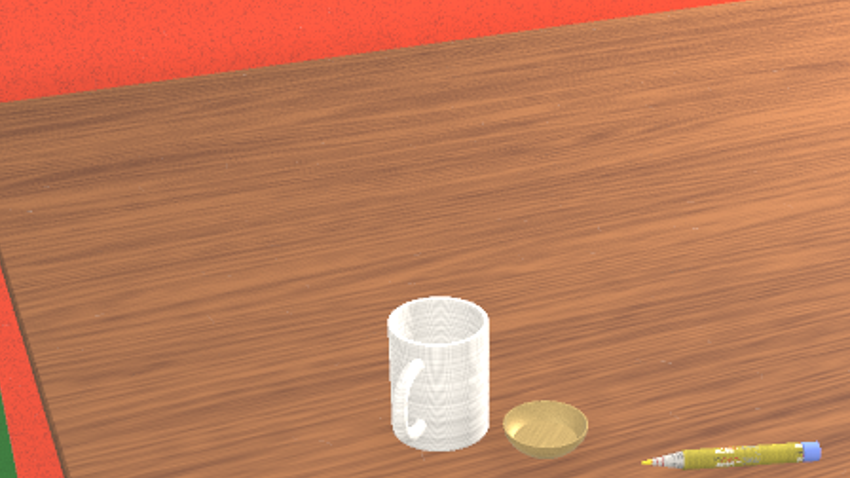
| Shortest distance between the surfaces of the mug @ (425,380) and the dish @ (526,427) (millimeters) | 15 |
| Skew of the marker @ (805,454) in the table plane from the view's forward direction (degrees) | 87 |
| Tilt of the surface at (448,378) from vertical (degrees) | 0 |
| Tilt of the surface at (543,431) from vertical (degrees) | 89 |
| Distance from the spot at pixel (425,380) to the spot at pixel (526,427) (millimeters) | 92 |
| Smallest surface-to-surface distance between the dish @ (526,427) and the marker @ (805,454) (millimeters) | 44 |
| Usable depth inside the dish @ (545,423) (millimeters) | 13 |
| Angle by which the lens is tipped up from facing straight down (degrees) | 64 |
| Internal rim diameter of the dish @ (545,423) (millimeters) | 58 |
